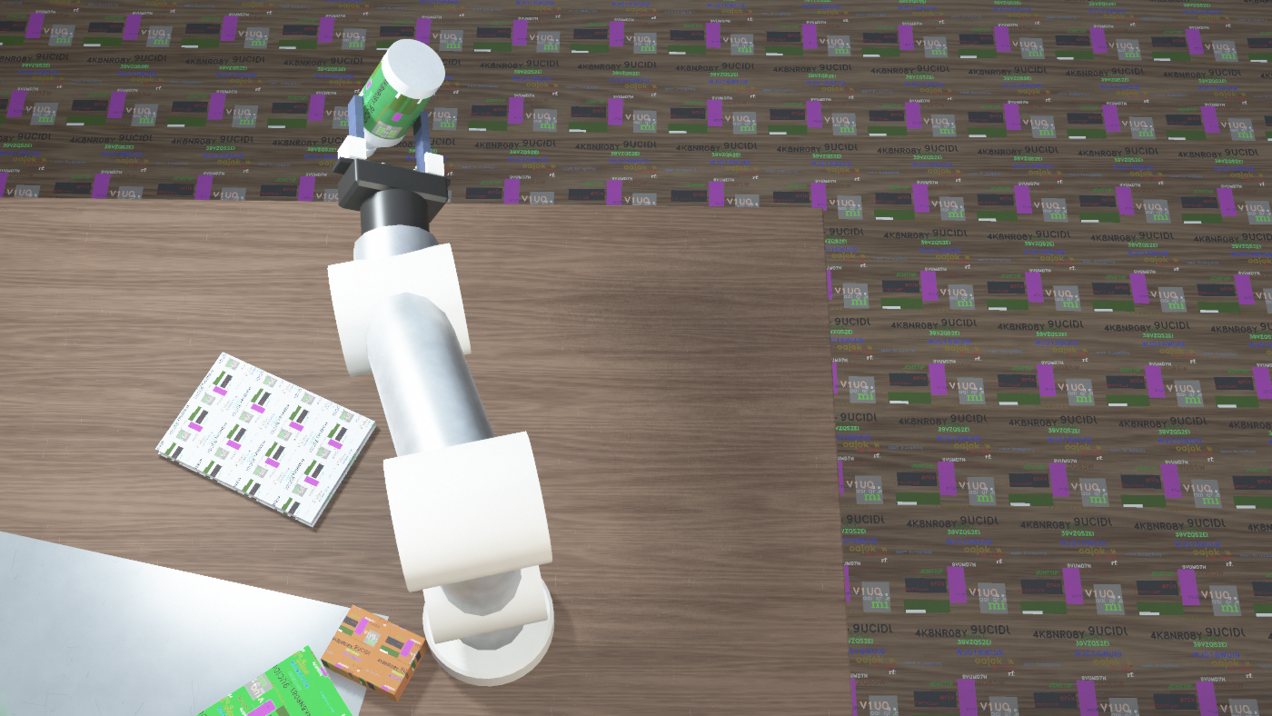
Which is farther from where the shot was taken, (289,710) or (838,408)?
(838,408)

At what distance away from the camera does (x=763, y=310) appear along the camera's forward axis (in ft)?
6.563

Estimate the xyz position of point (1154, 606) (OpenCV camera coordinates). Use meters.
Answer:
(0.896, 0.429, 2.813)

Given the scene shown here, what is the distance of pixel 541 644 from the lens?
1.757 m

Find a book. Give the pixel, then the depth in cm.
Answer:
(266, 439), 189.2 cm

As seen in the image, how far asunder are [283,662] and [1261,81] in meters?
2.483

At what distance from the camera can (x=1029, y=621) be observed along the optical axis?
279.7cm

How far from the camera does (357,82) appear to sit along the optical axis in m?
3.330

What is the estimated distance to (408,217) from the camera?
62.29 inches

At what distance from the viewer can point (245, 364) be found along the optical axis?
193.9 centimetres

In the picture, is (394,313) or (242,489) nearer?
(394,313)

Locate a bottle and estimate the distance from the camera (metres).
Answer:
[399,92], 1.614 metres

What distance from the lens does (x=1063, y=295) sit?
3.109 meters

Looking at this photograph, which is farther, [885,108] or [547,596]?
[885,108]

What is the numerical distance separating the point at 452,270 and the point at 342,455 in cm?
43.8

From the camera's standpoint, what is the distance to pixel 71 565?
182.9cm

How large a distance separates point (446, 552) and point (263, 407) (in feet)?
2.315

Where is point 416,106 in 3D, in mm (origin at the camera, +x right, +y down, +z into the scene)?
(-220, -252, 1636)

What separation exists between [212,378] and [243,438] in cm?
9.1
